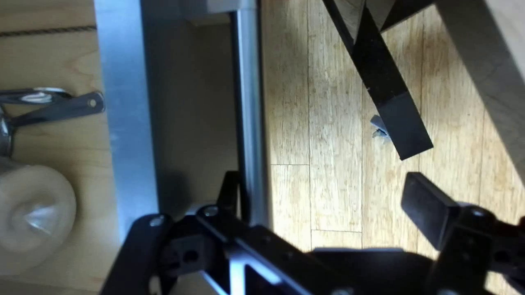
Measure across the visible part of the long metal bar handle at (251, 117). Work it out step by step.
Real span ≈ 1.3 cm
Opposite edges: (236, 119), (264, 117)
Span in pixels = sqrt((264 - 236)^2 + (119 - 117)^2) = 28 px
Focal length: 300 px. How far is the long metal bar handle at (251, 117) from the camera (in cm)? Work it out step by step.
Distance from the camera = focal length * real span / span in pixels = 300 * 1.3 / 28 = 13.9 cm
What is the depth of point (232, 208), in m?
0.125
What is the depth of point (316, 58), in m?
0.812
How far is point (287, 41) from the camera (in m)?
0.823
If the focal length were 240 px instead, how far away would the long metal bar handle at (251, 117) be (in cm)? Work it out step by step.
Distance from the camera = focal length * real span / span in pixels = 240 * 1.3 / 28 = 11.1 cm
